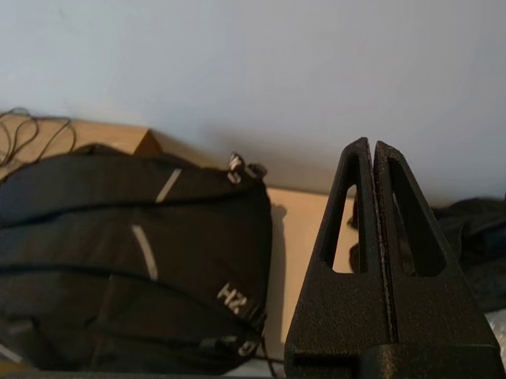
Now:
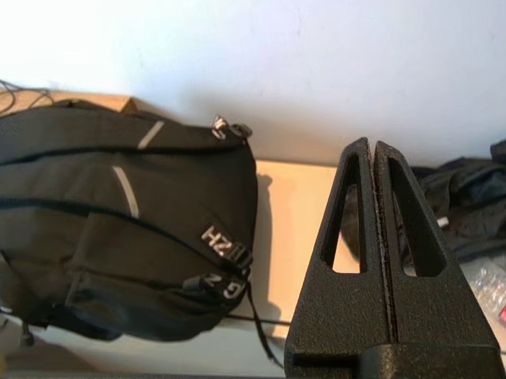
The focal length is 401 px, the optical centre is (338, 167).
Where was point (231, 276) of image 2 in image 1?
[246, 333]
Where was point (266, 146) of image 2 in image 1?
[281, 176]
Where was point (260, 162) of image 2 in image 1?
[274, 193]
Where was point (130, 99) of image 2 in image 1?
[149, 131]
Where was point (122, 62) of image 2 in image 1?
[140, 99]
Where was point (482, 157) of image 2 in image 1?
[497, 199]
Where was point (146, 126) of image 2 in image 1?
[163, 177]
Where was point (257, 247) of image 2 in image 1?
[271, 284]
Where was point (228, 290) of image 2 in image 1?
[242, 348]
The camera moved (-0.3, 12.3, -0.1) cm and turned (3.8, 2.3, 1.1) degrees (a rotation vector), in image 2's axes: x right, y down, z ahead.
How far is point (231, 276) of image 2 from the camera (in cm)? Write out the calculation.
Match in image 1: (246, 333)
Lens distortion: small
With the camera's turn undone = (246, 333) rotated by (-3.8, -2.3, -1.1) degrees = (229, 369)
Shift in y = 369 - 276 = 93 px
Pixels from centre = 369 - 167 = 202 px
Depth = (focal length · move down - pixels from centre · move ahead) / shift = (401 · 12.3 - 202 · (-0.1)) / 93 = (4932.3 - (-20.2)) / 93 = 4952.5 / 93 = 53.3 cm
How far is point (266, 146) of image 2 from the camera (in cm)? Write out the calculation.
Match in image 1: (281, 176)
Lens distortion: small
With the camera's turn undone = (281, 176) rotated by (-3.8, -2.3, -1.1) degrees = (265, 204)
Shift in y = 204 - 146 = 58 px
Pixels from centre = 204 - 167 = 37 px
Depth = (focal length · move down - pixels from centre · move ahead) / shift = (401 · 12.3 - 37 · (-0.1)) / 58 = (4932.3 - (-3.7)) / 58 = 4936 / 58 = 85.1 cm
